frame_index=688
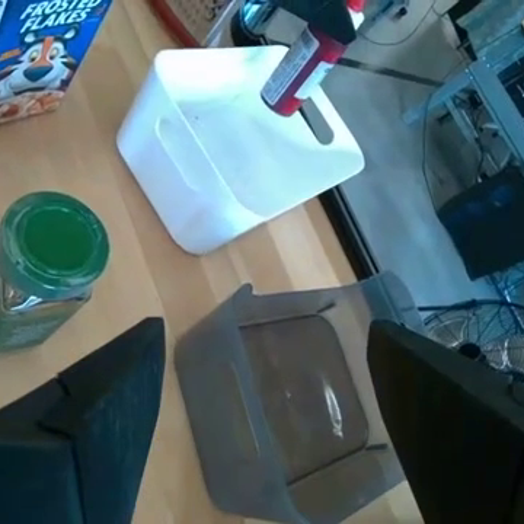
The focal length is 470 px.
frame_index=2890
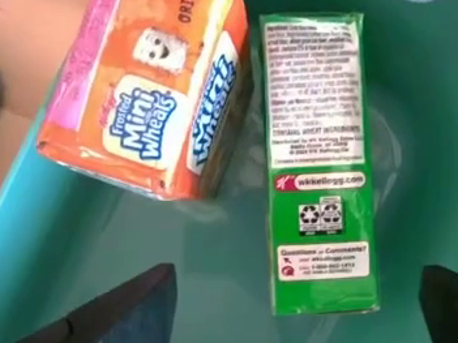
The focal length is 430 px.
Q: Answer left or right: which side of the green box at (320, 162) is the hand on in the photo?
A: left
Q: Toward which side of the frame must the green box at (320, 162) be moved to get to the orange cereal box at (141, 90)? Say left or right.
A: left
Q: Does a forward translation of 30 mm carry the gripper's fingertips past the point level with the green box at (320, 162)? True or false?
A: false
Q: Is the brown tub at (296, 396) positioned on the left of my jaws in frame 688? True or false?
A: false
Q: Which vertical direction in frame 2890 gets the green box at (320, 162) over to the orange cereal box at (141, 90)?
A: up
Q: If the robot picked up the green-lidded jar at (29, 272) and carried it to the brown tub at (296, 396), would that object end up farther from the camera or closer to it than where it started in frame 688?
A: farther
